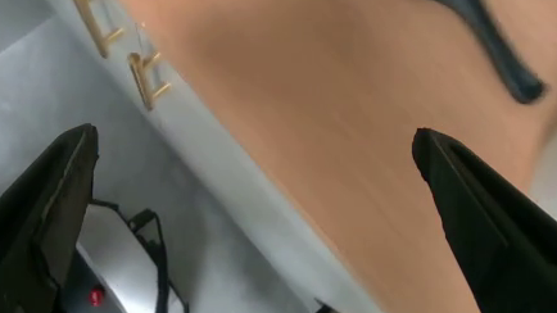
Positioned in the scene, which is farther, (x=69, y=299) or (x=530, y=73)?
(x=69, y=299)

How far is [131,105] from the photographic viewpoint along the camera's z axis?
3.244 ft

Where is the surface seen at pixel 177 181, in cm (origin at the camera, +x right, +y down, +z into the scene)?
(-24.9, 6.1, 100.5)

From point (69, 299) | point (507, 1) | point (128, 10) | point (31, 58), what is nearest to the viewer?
point (128, 10)

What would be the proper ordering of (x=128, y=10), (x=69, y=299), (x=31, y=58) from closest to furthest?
(x=128, y=10)
(x=69, y=299)
(x=31, y=58)

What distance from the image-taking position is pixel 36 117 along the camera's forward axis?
93.1 centimetres

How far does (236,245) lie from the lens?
103.0 cm

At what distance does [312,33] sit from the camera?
28.9 centimetres

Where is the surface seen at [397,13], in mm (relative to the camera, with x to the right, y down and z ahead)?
(83, -102, 306)

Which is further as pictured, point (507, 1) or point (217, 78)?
point (507, 1)

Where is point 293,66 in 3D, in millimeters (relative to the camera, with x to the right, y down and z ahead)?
(9, -61, 281)

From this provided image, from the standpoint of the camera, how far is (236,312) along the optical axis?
1023mm

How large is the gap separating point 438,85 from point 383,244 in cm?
11.8

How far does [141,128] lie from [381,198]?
32.42 inches

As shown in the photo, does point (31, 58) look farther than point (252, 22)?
Yes

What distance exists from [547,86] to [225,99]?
0.768 feet

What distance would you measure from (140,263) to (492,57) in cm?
68.1

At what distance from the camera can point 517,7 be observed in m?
0.331

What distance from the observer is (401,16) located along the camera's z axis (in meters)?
0.306

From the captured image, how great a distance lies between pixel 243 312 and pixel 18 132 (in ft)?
2.277

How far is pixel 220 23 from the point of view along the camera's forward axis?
0.276 meters

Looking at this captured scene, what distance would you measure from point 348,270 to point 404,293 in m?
0.037

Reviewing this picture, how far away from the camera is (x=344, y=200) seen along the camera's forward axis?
273 millimetres
